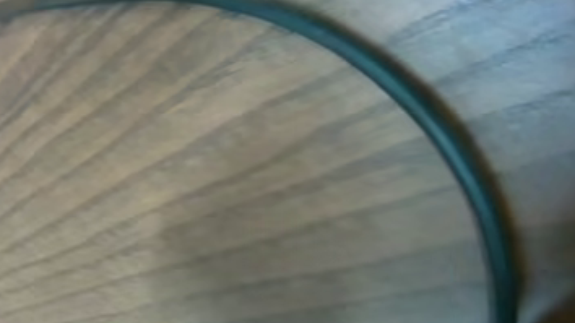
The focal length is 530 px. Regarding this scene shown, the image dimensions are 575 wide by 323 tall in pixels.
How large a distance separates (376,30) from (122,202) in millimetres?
80

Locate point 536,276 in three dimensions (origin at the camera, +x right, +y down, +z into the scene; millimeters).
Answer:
(42, 20, 92)

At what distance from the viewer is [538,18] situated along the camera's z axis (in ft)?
0.271

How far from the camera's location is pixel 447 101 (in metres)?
0.092

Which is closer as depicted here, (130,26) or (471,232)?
(471,232)

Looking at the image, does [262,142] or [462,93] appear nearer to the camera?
[462,93]

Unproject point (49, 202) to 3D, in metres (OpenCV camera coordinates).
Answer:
(-0.072, 0.012, 0.153)

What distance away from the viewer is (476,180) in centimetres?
9.2

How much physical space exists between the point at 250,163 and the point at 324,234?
0.072ft

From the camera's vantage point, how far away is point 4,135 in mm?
156

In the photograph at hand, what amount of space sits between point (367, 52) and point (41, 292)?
138 millimetres

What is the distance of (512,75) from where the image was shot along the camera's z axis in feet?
0.283

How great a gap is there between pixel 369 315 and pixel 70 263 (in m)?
0.097

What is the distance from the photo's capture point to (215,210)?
12.2cm

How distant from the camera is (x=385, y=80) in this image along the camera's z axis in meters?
0.095

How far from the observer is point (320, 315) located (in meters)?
0.115

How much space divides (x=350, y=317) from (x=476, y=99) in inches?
2.03

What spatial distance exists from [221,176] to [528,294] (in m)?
0.065

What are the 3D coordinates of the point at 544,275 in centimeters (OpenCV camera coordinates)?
(4.3, 1.9, 9.1)

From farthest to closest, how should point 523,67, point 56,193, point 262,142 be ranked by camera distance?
point 56,193 → point 262,142 → point 523,67

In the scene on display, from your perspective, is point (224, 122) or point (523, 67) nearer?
point (523, 67)

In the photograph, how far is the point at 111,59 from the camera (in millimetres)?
126

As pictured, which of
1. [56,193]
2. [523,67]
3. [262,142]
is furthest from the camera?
[56,193]
